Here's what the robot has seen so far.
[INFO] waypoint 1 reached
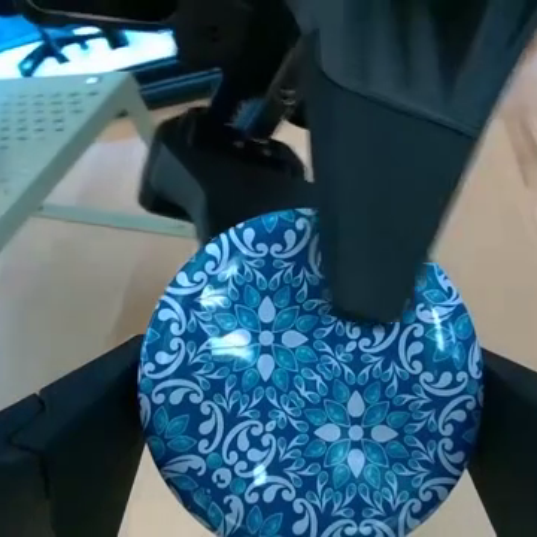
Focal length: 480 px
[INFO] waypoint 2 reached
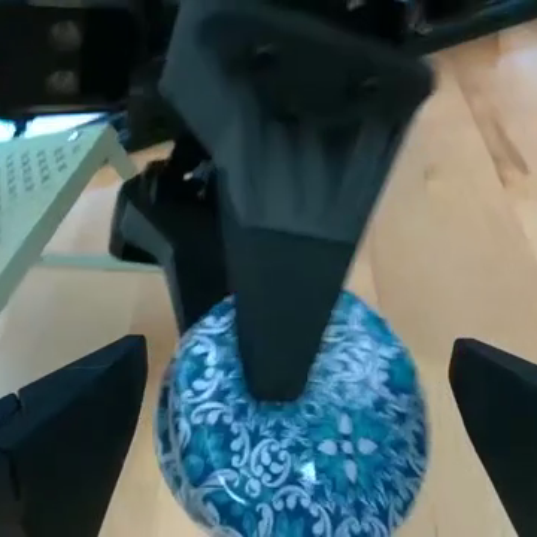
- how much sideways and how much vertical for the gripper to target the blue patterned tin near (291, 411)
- 2 mm to the left, then 6 mm down
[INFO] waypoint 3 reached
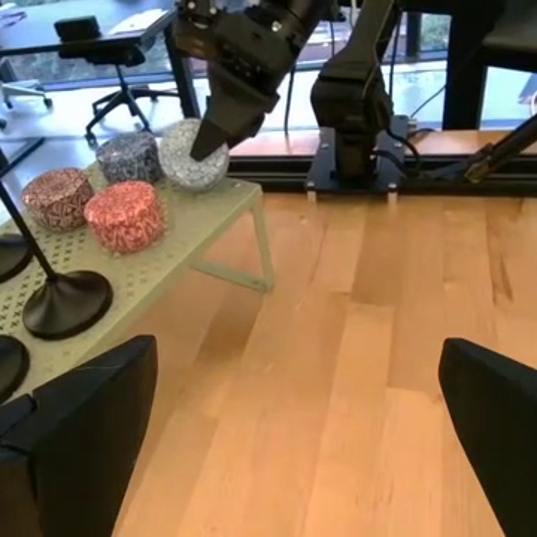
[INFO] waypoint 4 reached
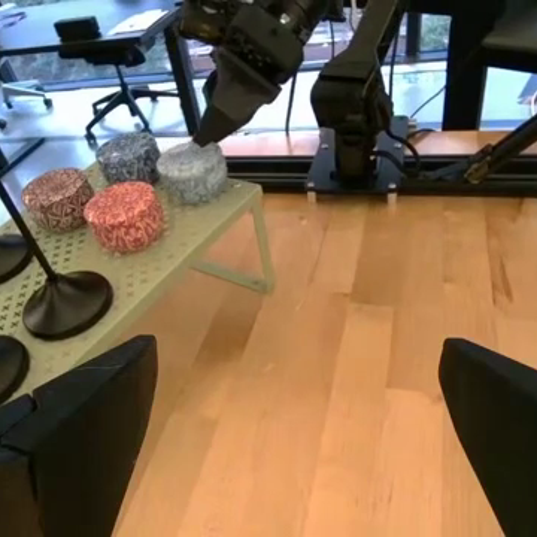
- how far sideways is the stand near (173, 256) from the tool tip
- 77 mm to the left
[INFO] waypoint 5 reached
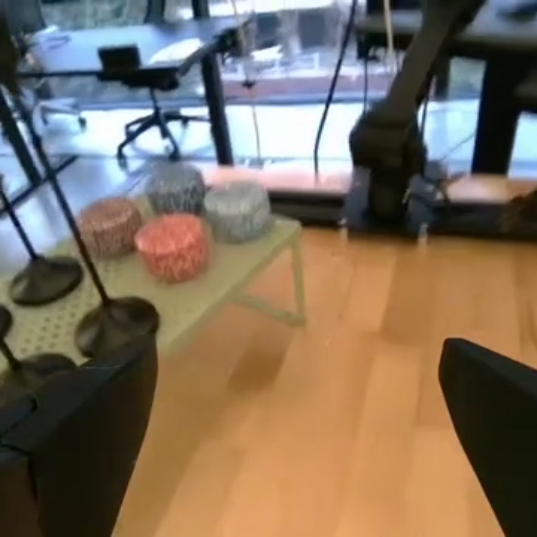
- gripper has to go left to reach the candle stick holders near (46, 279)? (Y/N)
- Y
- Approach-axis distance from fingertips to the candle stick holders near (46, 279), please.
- 320 mm
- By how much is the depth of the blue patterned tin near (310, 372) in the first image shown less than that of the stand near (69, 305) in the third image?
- 266 mm
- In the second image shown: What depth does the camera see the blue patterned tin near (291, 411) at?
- 101 mm
